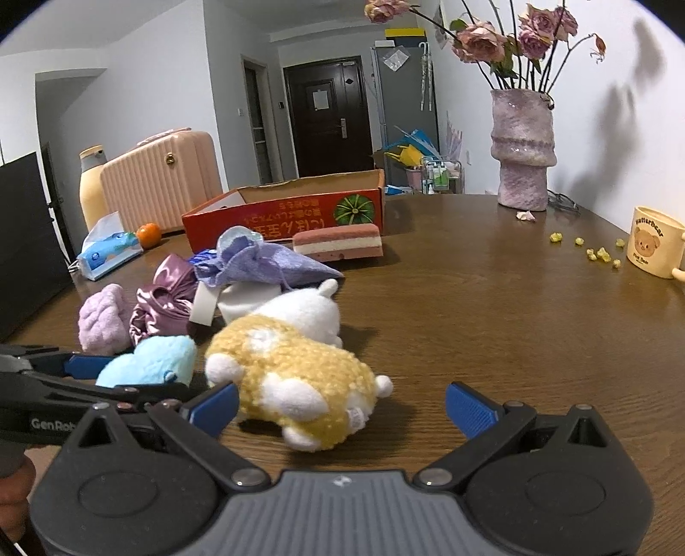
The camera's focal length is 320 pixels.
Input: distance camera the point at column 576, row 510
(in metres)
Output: Depth: 0.037 metres.
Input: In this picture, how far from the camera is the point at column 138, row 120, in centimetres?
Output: Looks like 233.2 centimetres.
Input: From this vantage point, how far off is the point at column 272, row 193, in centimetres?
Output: I'd say 64.9 centimetres.
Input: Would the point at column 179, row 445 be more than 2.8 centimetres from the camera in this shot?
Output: yes
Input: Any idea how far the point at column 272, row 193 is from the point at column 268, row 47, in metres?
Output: Just about 4.409 metres.
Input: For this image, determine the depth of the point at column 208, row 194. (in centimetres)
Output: I'd say 66.1 centimetres.
